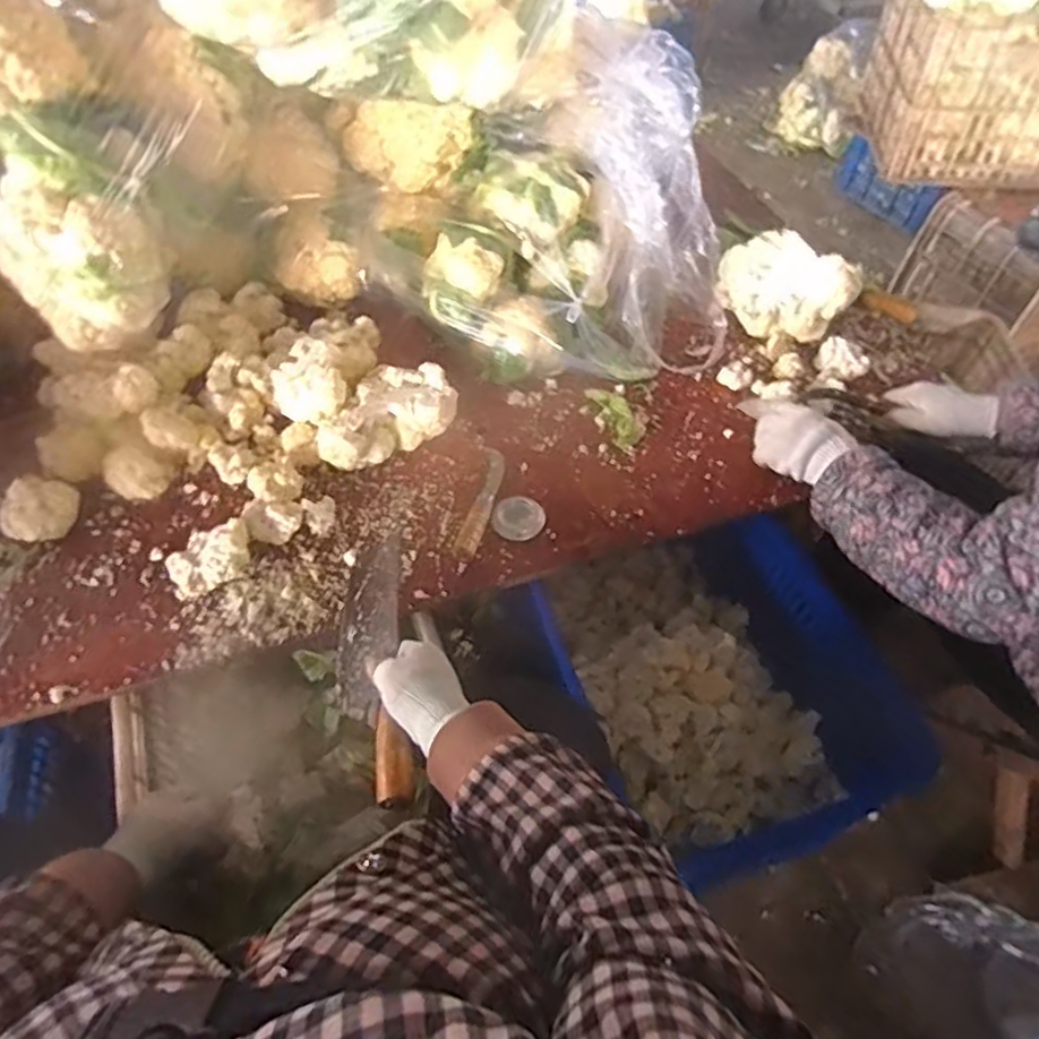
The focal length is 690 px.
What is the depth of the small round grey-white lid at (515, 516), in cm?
82.2
